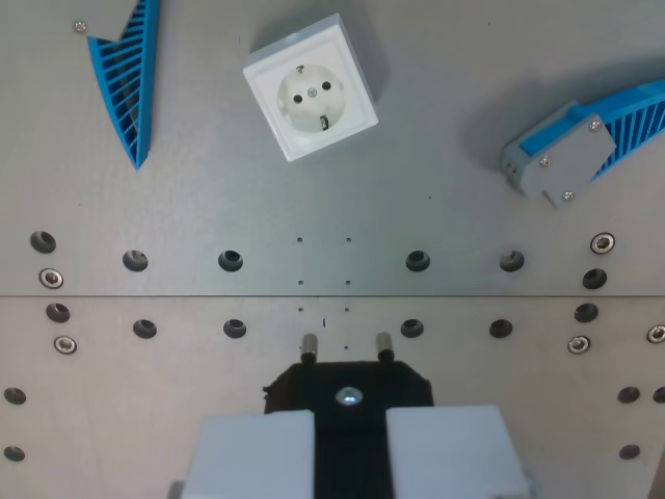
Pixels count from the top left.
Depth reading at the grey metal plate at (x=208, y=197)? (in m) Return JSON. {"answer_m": 0.447}
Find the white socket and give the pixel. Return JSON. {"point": [309, 87]}
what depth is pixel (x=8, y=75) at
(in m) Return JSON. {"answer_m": 0.408}
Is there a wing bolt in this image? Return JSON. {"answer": false}
